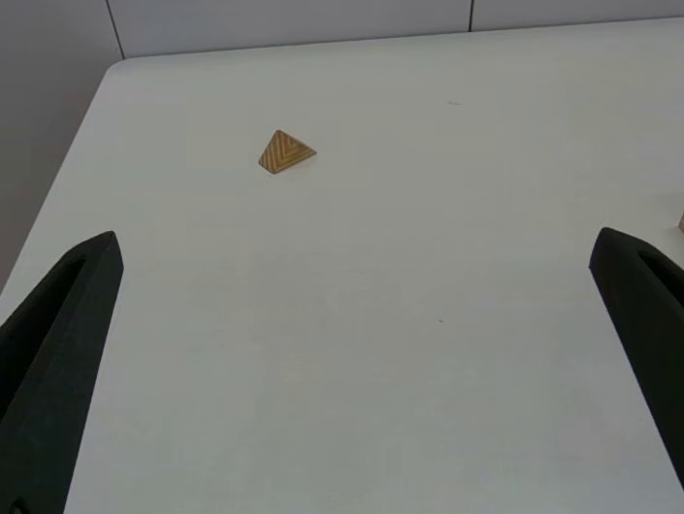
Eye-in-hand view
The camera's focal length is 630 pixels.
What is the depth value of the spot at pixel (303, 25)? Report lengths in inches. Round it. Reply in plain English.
The distance from the camera to the spot at pixel (303, 25) is 28 inches.
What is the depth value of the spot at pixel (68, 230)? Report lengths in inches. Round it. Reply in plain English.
The distance from the camera to the spot at pixel (68, 230) is 20 inches.
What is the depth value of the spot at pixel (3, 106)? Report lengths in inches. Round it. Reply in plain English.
The distance from the camera to the spot at pixel (3, 106) is 30 inches.
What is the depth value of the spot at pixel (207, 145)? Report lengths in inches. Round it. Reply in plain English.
The distance from the camera to the spot at pixel (207, 145) is 23 inches.
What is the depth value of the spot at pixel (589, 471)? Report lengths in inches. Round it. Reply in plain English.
The distance from the camera to the spot at pixel (589, 471) is 13 inches.
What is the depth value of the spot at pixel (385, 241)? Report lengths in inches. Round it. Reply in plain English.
The distance from the camera to the spot at pixel (385, 241) is 19 inches.
